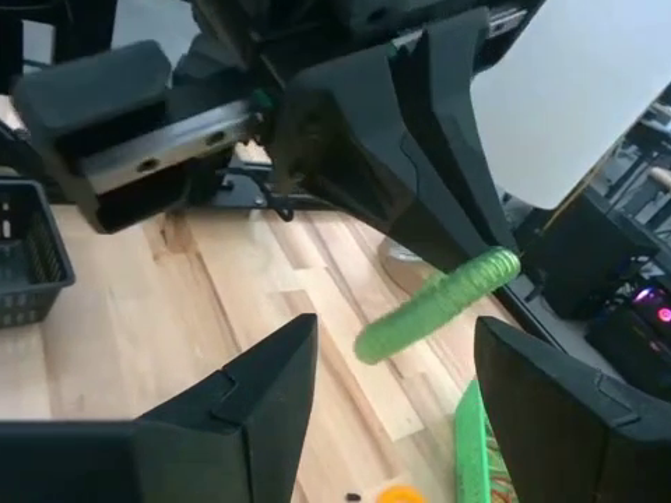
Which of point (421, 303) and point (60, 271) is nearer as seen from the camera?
point (421, 303)

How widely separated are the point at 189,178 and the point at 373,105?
0.067 meters

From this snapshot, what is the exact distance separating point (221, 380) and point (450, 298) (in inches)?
2.79

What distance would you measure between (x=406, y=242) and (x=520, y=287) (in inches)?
96.11

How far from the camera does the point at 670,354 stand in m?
2.062

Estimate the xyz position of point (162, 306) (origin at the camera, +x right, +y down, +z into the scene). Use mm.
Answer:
(-145, 47, 394)

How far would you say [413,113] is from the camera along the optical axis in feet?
0.464

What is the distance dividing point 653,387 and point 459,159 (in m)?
2.570

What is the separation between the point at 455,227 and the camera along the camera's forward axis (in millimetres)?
130

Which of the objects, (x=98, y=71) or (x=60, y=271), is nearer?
(x=98, y=71)

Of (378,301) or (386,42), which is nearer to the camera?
(386,42)

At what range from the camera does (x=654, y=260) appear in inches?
88.40

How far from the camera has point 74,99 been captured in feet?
0.325

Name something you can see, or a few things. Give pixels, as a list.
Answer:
- band [439,305]

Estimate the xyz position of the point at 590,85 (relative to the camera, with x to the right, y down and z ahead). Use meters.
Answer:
(0.248, -0.161, 0.423)

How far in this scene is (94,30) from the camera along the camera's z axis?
2.256 ft

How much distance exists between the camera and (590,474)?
0.201 ft

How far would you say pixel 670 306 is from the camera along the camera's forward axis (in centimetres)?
209.3
